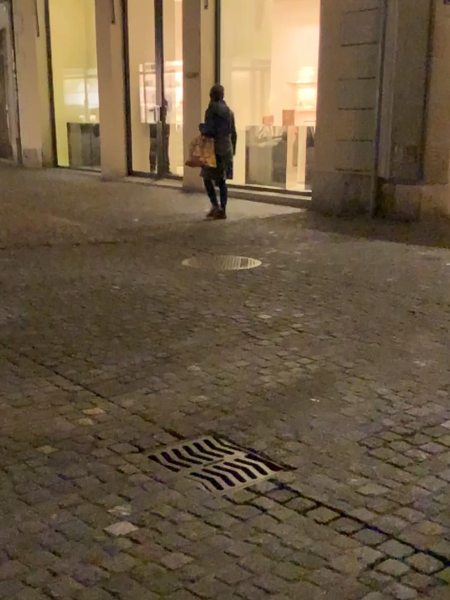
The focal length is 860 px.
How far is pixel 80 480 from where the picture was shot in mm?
3133

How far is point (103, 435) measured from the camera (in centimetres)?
358

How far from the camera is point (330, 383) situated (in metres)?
4.22

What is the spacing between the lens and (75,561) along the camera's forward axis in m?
2.53

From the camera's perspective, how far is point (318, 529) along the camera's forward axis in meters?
2.77

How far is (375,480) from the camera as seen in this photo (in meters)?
3.15

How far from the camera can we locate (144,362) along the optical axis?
4.56 m
